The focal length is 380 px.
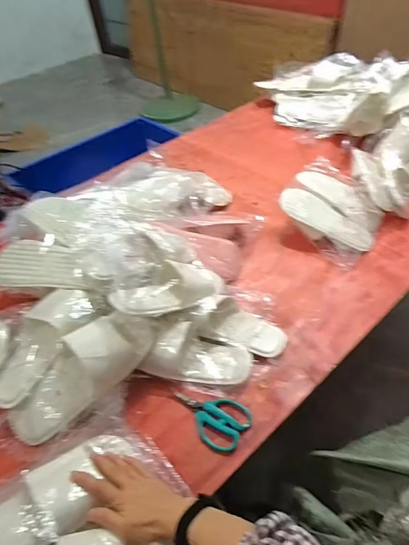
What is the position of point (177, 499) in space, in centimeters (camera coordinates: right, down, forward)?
(-3.6, 30.0, 47.7)

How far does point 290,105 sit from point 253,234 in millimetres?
630

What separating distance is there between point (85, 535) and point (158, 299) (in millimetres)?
361

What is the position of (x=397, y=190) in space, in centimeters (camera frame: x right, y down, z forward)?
(46.7, -19.6, 91.8)

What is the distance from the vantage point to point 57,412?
608 millimetres

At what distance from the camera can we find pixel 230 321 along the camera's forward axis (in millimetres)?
713

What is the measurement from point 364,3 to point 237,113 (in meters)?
1.09

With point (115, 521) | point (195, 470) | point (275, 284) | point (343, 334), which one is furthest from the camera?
point (275, 284)

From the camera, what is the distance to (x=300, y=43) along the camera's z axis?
84.60 inches

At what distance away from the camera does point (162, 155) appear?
3.979 feet

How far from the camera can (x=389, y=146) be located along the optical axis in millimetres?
989

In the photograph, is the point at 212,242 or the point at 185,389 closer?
the point at 185,389

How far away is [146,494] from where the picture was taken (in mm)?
492

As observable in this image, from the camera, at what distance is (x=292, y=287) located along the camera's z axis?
0.81m

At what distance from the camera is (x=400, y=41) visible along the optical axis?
1.94 m

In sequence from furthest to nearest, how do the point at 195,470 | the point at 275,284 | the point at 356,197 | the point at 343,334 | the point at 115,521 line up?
1. the point at 356,197
2. the point at 275,284
3. the point at 343,334
4. the point at 195,470
5. the point at 115,521

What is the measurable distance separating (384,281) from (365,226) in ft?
0.53

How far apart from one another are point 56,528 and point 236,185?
928 mm

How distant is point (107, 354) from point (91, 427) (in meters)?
0.12

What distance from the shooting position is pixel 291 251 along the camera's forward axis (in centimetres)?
88.4

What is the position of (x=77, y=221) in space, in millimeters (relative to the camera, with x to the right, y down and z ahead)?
(-259, -101, 819)

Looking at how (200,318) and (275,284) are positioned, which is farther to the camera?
(275,284)

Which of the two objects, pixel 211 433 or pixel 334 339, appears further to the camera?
pixel 334 339
